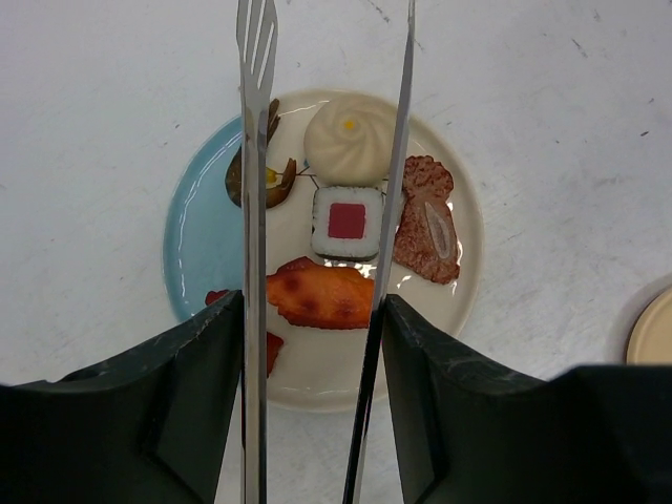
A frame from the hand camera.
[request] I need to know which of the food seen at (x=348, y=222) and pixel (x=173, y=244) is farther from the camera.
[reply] Pixel (x=173, y=244).
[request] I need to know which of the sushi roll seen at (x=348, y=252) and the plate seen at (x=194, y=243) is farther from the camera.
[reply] The plate.
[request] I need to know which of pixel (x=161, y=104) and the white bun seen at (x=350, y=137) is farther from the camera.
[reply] Pixel (x=161, y=104).
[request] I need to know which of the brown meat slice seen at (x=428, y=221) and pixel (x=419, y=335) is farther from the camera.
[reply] The brown meat slice seen at (x=428, y=221).
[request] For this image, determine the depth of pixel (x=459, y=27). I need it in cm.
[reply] Roughly 28.1 centimetres.
